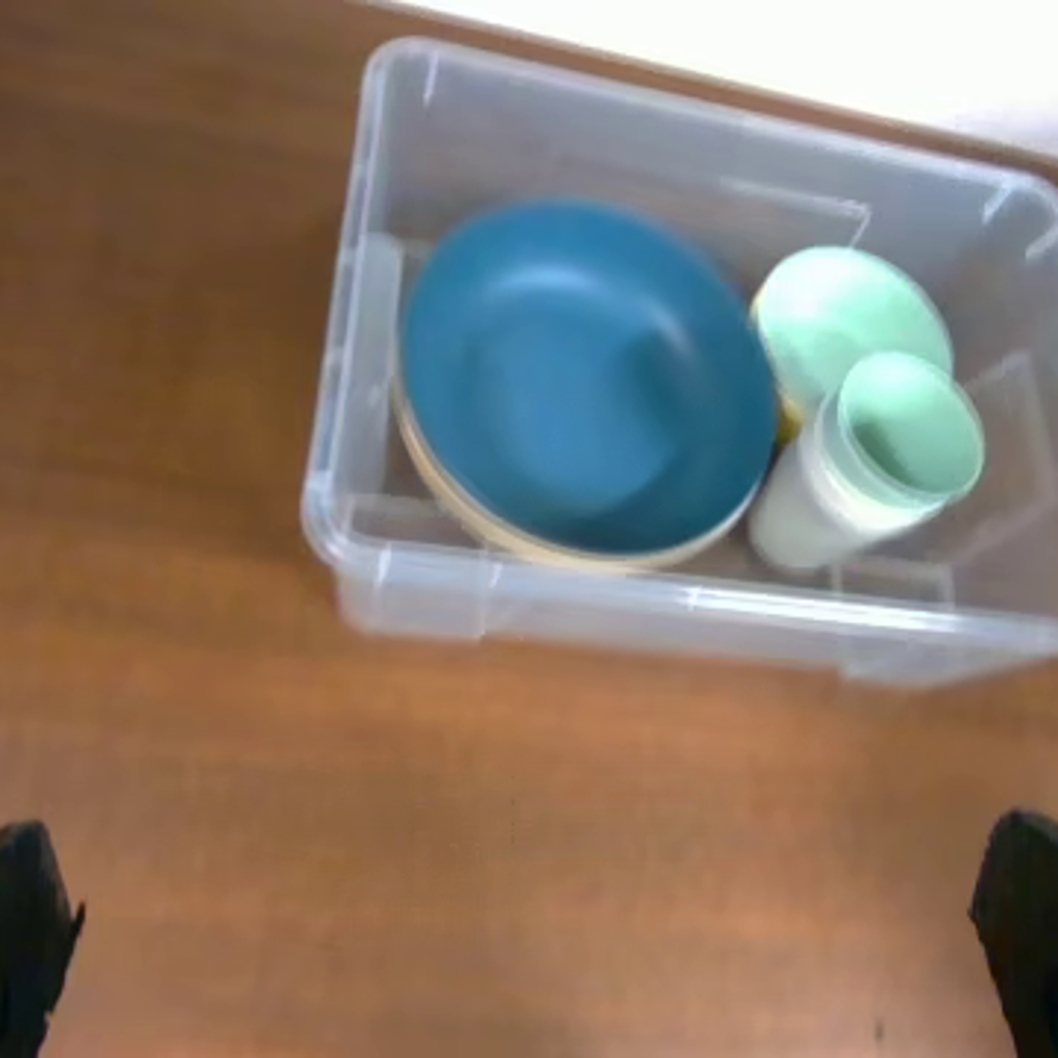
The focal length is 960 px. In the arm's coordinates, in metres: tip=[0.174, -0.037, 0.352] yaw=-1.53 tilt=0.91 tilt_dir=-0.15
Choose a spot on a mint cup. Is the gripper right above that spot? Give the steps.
Mint cup: at (880, 465)
Where the gripper would land: (335, 939)
Offset right in the image: about 0.241 m
Offset up in the image: about 0.219 m
Image right, in the arm's axes = (cos(yaw), sin(yaw)) = (cos(-1.53), sin(-1.53)) = (0.041, -0.999)
Image up, in the arm's axes = (-sin(yaw), cos(yaw)) = (0.999, 0.041)
Move = offset right * image right + offset up * image up = 0.241 * (0.041, -0.999) + 0.219 * (0.999, 0.041) = (0.229, -0.232) m
New position = tip + move = (0.174, -0.037) + (0.229, -0.232) = (0.403, -0.269) m
Distance to move = sqrt(0.229^2 + (-0.232)^2) = 0.326 m
Lined up (within 0.02 m)? 0.326 >= 0.02, so no
